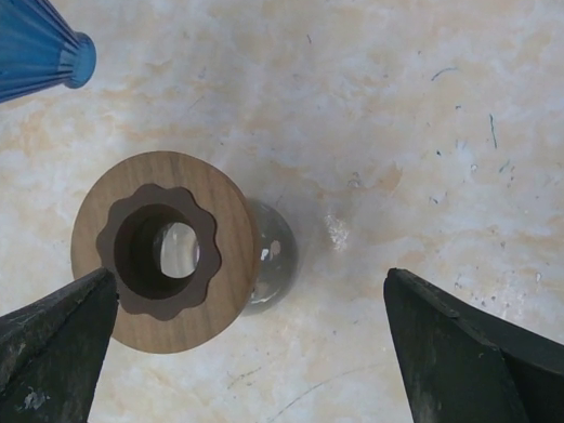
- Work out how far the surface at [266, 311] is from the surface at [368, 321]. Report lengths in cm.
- About 8 centimeters apart.
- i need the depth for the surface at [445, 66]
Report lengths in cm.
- I'd say 34 centimeters.
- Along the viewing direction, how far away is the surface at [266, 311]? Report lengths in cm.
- 36 centimeters from the camera.
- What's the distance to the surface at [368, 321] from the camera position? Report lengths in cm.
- Its depth is about 34 centimeters.
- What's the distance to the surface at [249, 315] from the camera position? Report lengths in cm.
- It's 36 centimeters away.
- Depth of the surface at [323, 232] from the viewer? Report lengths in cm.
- About 35 centimeters.
